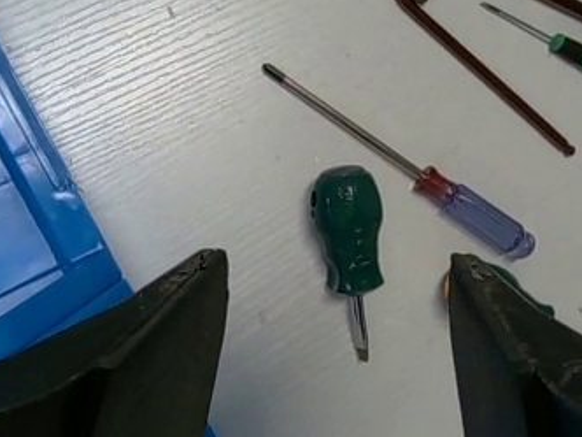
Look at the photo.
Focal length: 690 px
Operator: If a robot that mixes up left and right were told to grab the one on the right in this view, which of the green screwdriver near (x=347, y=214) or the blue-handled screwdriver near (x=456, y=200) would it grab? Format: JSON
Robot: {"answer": "the green screwdriver"}
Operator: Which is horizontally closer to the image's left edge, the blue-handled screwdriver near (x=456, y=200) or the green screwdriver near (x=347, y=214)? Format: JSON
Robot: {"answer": "the green screwdriver"}
